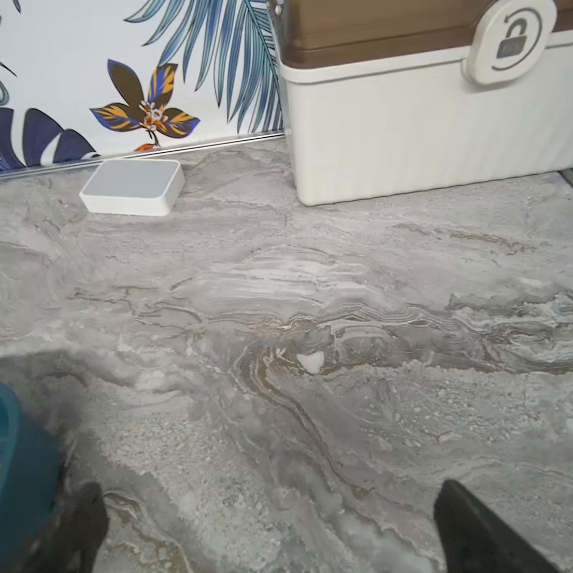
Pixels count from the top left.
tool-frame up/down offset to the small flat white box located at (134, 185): up 23 mm
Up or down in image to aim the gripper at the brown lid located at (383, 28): up
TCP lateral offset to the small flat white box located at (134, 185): left 164 mm
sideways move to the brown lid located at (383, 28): right 78 mm
